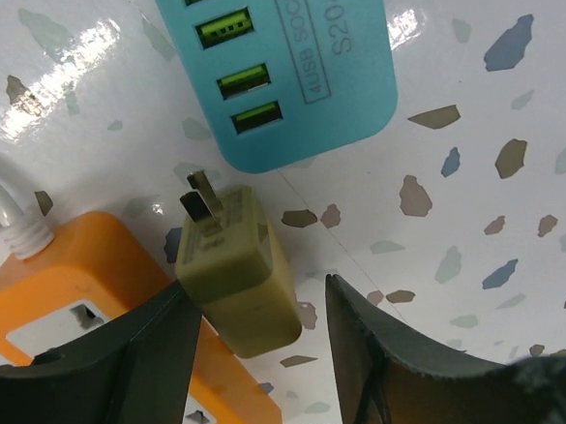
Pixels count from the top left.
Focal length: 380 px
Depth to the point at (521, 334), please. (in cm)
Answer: Its depth is about 20.0 centimeters.
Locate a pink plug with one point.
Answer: I can't spot any pink plug.
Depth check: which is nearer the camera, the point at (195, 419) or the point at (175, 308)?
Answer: Should be the point at (175, 308).
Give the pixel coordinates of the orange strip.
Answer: (64, 302)
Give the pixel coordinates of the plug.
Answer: (234, 277)
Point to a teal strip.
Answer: (287, 88)
